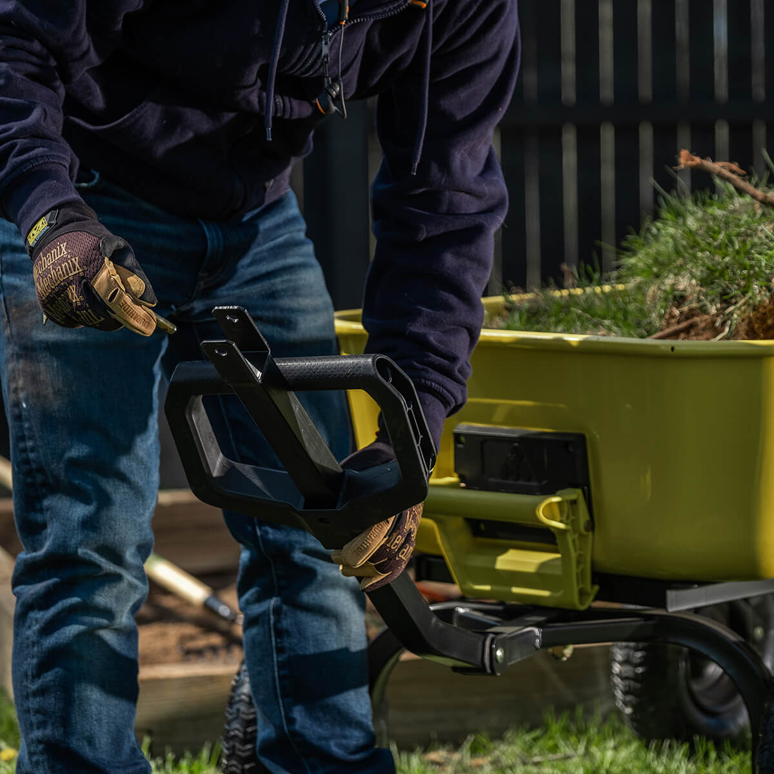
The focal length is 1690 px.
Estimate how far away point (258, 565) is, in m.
2.02
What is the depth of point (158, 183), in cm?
183.2
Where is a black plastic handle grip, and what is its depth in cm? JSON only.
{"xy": [297, 437], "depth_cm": 159.3}
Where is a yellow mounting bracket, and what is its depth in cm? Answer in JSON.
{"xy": [515, 554], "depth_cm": 203.3}
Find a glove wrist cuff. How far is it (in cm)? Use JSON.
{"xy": [59, 223], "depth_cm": 155.6}
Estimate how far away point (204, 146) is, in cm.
183.5
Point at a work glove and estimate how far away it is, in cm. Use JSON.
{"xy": [380, 537], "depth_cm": 165.9}
